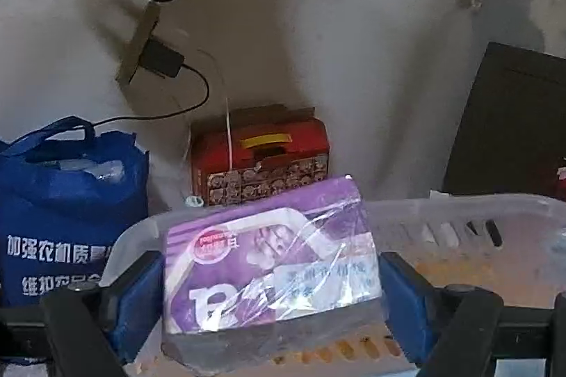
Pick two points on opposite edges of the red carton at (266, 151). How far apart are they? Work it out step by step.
Actual size ~ 28.0 cm
Opposite edges: (189, 164), (329, 142)
Apparent size = sqrt((329 - 189)**2 + (164 - 142)**2) = 142 px
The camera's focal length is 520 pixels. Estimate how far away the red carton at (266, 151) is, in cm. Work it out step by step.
Distance = focal length * actual size / apparent size = 520 * 28.0 / 142 = 102.5 cm
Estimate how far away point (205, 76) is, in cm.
89.9
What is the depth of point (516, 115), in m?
1.10
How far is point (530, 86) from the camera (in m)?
1.08
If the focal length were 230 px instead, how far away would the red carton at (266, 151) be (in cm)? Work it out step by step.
Distance = focal length * actual size / apparent size = 230 * 28.0 / 142 = 45.4 cm
